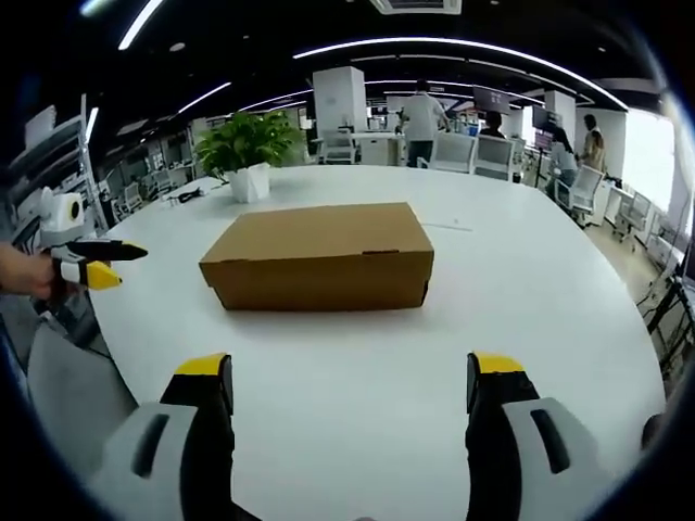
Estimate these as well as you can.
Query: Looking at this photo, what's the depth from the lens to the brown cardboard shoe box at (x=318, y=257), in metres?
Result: It's 0.251 m away.
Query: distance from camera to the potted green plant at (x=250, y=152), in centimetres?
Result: Maybe 64.0 cm.
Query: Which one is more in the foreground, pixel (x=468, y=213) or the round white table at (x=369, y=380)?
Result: Should be the round white table at (x=369, y=380).
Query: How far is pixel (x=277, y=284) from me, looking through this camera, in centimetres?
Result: Roughly 27.7 cm from the viewpoint.
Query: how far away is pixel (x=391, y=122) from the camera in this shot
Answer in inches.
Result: Roughly 190.1 in from the viewpoint.
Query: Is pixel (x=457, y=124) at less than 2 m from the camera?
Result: nope
